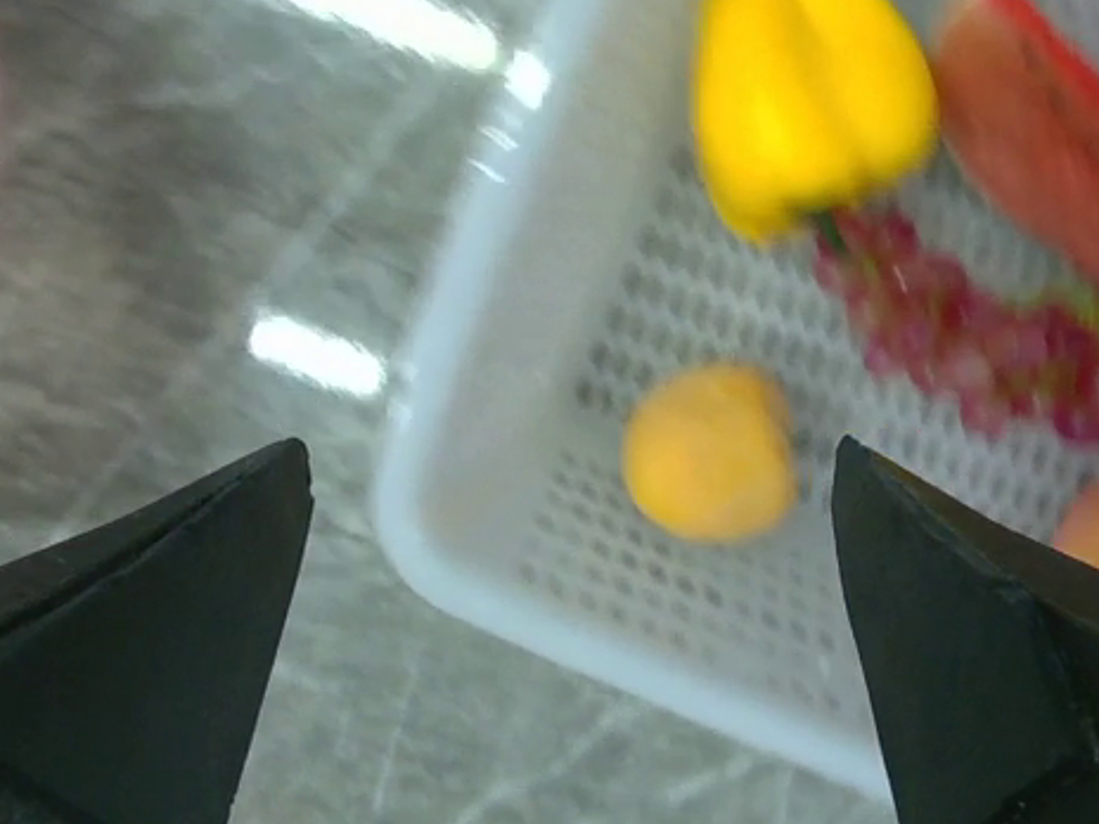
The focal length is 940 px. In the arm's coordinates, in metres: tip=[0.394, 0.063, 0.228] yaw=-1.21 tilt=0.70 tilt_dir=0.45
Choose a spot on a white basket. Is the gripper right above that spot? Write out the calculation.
White basket: pixel (474, 353)
Spot straight below the gripper: (633, 298)
Error right in the image: about -0.040 m
Error up in the image: about -0.004 m
Image right, in the arm's axes = (cos(yaw), sin(yaw)) = (cos(-1.21), sin(-1.21)) = (0.353, -0.936)
Image up, in the arm's axes = (-sin(yaw), cos(yaw)) = (0.936, 0.353)
Move = error right * image right + error up * image up = -0.040 * (0.353, -0.936) + (-0.004) * (0.936, 0.353) = (-0.018, 0.036) m
Goal = tip + move = (0.394, 0.063) + (-0.018, 0.036) = (0.376, 0.099) m
Length of the move = sqrt((-0.018)^2 + 0.036^2) = 0.040 m
Lined up (within 0.02 m)? 0.040 >= 0.02, so no
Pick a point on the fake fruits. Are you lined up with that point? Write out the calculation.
Fake fruits: pixel (808, 74)
Spot straight below the gripper: (633, 298)
Error right in the image: about 0.055 m
Error up in the image: about 0.075 m
Image right, in the arm's axes = (cos(yaw), sin(yaw)) = (cos(-1.21), sin(-1.21)) = (0.353, -0.936)
Image up, in the arm's axes = (-sin(yaw), cos(yaw)) = (0.936, 0.353)
Move = error right * image right + error up * image up = 0.055 * (0.353, -0.936) + 0.075 * (0.936, 0.353) = (0.090, -0.025) m
Goal = tip + move = (0.394, 0.063) + (0.090, -0.025) = (0.484, 0.038) m
Length of the move = sqrt(0.090^2 + (-0.025)^2) = 0.093 m
Lined up (within 0.02 m)? 0.093 >= 0.02, so no
